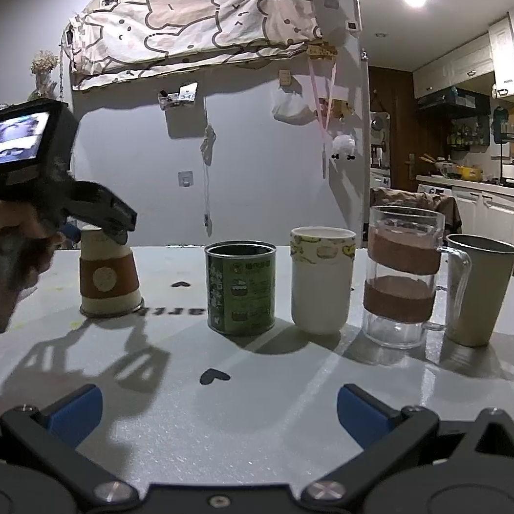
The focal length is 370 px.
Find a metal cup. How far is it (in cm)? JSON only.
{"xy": [479, 290], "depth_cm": 27.7}
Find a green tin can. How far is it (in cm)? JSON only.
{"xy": [241, 288], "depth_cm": 34.4}
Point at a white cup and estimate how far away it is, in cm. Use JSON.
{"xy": [323, 281], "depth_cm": 32.6}
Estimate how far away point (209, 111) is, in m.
1.18
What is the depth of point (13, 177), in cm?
23.2
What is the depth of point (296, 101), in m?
1.13
